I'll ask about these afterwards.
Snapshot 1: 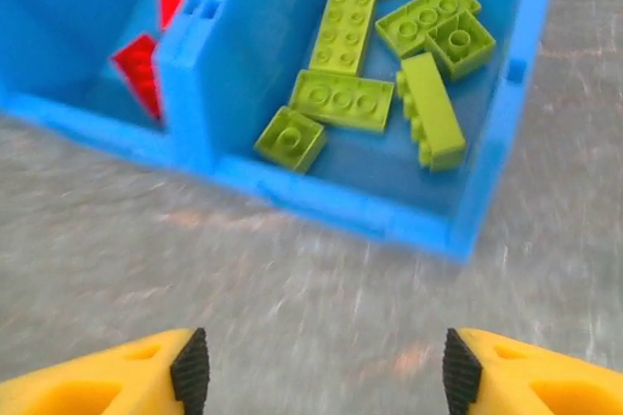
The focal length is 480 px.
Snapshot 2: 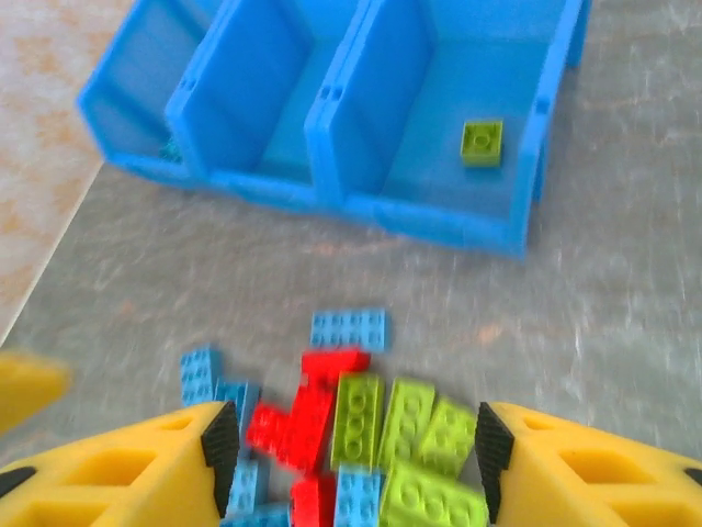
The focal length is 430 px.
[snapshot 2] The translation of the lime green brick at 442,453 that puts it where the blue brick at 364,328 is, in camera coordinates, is 0.052 m to the left, 0.077 m up and 0.051 m forward.
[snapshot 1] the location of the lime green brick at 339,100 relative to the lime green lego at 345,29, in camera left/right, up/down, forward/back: 0.004 m to the left, 0.049 m down and 0.012 m back
